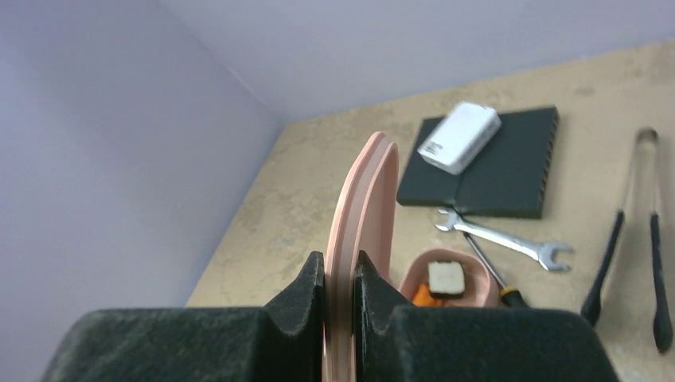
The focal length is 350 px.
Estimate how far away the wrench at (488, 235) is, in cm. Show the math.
Actual size: about 13.7 cm
Edges: (443, 222), (553, 256)
Size in the image = sqrt((553 - 443)^2 + (256 - 222)^2) = 115 px
Distance from the camera = focal length * actual size / size in the image = 350 * 13.7 / 115 = 41.7 cm
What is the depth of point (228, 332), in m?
0.03
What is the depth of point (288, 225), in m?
0.69
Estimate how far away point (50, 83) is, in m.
0.61
